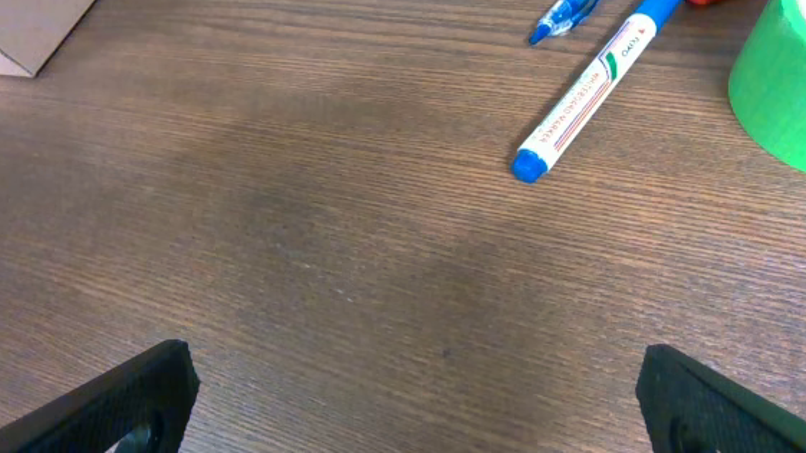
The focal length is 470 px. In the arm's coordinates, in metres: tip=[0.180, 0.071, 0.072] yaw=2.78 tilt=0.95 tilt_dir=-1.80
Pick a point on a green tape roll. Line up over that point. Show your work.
Green tape roll: pixel (803, 87)
Going straight down, the gripper lands at: (463, 403)
Offset right in the picture ≈ 0.130 m
Offset up in the picture ≈ 0.098 m
Picture right, in the arm's axes = (cos(yaw), sin(yaw)) = (cos(2.78), sin(2.78)) = (-0.935, 0.354)
Picture up, in the arm's axes = (-sin(yaw), cos(yaw)) = (-0.354, -0.935)
Move = offset right · picture right + offset up · picture up = 0.130 · (-0.935, 0.354) + 0.098 · (-0.354, -0.935) = (-0.156, -0.046) m
Target = tip + move = (0.180, 0.071) + (-0.156, -0.046) = (0.024, 0.025) m
Distance to move = √((-0.156)² + (-0.046)²) = 0.163 m
Lined up before moving (within 0.02 m)? 0.163 ≥ 0.02, so no
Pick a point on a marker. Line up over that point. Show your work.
Marker: pixel (542, 150)
Going straight down, the gripper lands at: (463, 403)
Offset right in the picture ≈ 0.039 m
Offset up in the picture ≈ 0.095 m
Picture right, in the arm's axes = (cos(yaw), sin(yaw)) = (cos(2.78), sin(2.78)) = (-0.935, 0.354)
Picture up, in the arm's axes = (-sin(yaw), cos(yaw)) = (-0.354, -0.935)
Move = offset right · picture right + offset up · picture up = 0.039 · (-0.935, 0.354) + 0.095 · (-0.354, -0.935) = (-0.070, -0.075) m
Target = tip + move = (0.180, 0.071) + (-0.070, -0.075) = (0.110, -0.004) m
Distance to move = √((-0.070)² + (-0.075)²) = 0.103 m
Lined up before moving (within 0.02 m)? 0.103 ≥ 0.02, so no
